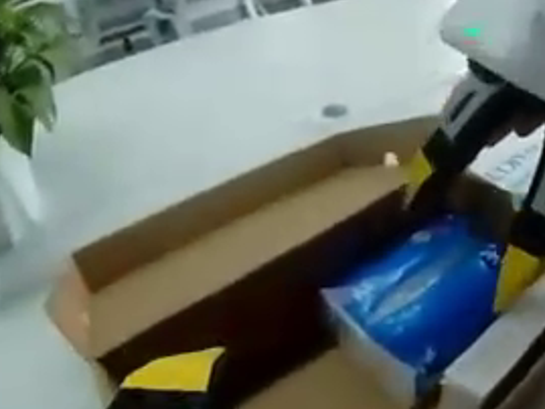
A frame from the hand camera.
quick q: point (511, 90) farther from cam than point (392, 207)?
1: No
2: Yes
1
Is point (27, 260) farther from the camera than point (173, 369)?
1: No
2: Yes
2
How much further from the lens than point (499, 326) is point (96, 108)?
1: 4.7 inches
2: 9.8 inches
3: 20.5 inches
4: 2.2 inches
3
